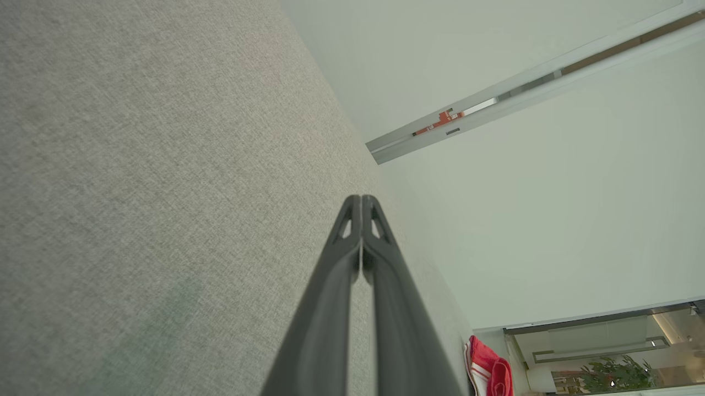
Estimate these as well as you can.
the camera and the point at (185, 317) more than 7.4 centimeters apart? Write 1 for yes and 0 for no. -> 1
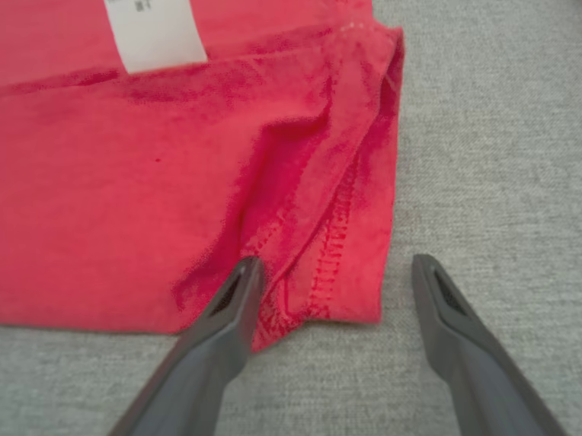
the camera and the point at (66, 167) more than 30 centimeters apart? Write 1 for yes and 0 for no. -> 0
